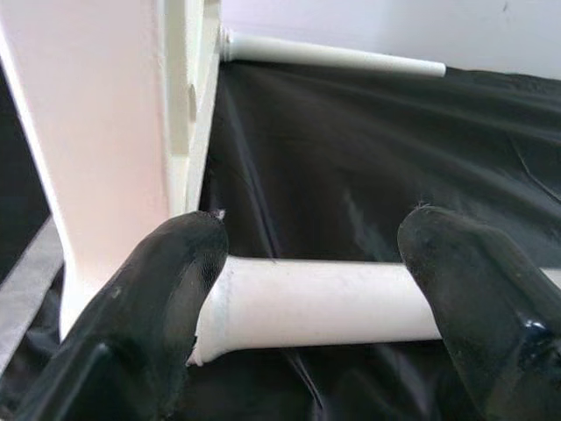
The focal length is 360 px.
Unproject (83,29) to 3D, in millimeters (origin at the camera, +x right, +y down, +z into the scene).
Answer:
(-50, -46, 90)

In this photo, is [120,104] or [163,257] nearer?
[163,257]

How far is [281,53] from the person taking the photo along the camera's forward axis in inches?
21.73

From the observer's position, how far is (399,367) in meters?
0.177

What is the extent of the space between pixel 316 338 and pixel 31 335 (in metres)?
0.135

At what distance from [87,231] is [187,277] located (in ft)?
0.253

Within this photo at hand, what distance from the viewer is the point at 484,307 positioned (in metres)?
0.066

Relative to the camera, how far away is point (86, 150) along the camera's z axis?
4.35 inches

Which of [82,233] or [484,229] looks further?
[82,233]

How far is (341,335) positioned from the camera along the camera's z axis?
163 mm

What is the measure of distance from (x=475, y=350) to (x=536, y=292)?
0.016 metres

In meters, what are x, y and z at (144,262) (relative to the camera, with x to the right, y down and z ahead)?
(-0.026, 0.010, 0.067)

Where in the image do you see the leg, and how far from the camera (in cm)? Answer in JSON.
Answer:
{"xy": [325, 303], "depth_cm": 15.8}

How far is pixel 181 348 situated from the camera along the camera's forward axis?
70 millimetres

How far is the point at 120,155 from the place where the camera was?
0.113 metres

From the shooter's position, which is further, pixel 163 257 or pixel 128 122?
pixel 128 122

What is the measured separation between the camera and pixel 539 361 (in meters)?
0.056
